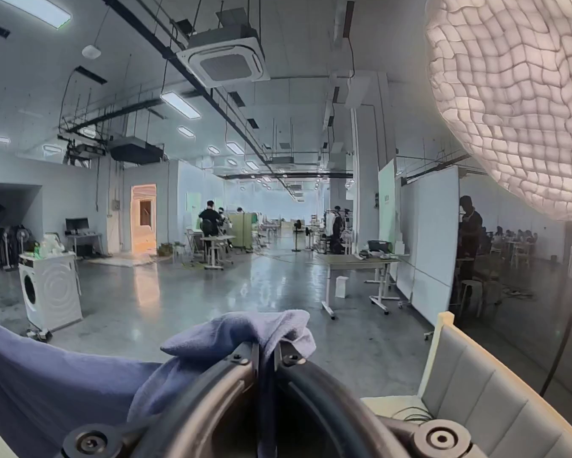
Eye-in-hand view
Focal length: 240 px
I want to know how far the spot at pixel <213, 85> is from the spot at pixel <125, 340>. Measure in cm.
distance from the spot at pixel <213, 85> to the spot at pixel <125, 340> is roughly 363.7 cm
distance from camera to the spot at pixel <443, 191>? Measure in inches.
The z-distance from the camera to the spot at pixel <443, 191> is 91.9 in.
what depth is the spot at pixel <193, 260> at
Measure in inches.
The depth of the spot at pixel <193, 260> is 239.7 in.
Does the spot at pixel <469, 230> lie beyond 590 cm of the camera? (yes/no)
no
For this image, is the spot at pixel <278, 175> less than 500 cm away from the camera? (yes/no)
no
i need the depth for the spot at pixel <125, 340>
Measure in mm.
The spot at pixel <125, 340> has a depth from the camera of 1968 mm.
